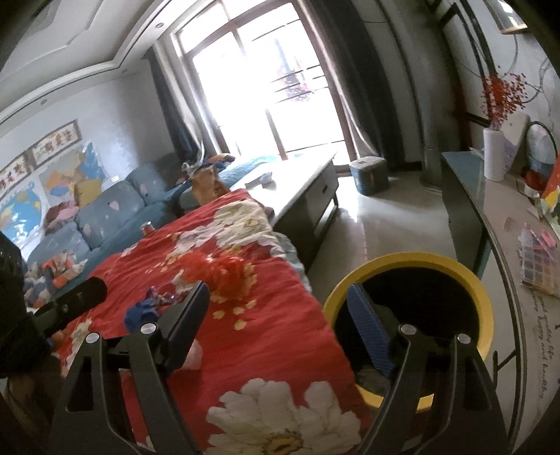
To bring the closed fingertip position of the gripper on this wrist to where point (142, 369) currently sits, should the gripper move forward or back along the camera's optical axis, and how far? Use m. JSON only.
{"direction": "back", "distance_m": 0.081}

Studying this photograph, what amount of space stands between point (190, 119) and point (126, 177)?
3.963ft

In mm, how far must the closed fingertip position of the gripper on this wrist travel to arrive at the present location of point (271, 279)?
191

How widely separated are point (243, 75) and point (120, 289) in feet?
8.289

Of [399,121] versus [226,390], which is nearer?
[226,390]

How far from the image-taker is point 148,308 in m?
0.285

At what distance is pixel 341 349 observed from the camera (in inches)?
7.70

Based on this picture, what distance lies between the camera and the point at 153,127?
2.724 metres

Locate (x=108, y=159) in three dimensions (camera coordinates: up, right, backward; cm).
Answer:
(100.0, -239.9, -220.1)

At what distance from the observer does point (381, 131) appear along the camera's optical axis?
1.521 meters

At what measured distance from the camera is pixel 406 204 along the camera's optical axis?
1328mm

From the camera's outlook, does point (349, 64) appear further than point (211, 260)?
Yes

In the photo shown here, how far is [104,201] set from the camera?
1.989m

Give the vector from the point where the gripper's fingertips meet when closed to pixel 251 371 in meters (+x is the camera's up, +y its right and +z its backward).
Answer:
(-0.111, -0.029, -0.059)

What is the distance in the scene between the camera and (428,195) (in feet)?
4.291

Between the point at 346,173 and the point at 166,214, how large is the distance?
1951 millimetres

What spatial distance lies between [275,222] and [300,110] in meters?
1.813

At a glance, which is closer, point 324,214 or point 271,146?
point 324,214

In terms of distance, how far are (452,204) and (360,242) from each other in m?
0.592

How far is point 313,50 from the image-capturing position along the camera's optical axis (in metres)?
1.587

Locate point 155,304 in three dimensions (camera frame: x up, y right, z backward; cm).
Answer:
(-13.2, -21.7, -31.7)

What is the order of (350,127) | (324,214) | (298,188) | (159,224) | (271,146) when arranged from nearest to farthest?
(298,188) < (324,214) < (350,127) < (159,224) < (271,146)

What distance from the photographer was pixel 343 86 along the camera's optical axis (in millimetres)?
1402

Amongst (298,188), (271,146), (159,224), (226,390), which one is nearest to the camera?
(226,390)

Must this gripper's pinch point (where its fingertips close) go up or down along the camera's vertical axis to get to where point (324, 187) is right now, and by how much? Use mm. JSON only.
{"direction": "up", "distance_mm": 304}

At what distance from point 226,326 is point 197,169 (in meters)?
2.343

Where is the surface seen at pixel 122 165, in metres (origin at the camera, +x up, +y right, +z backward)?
(0.940, -2.254, -2.407)
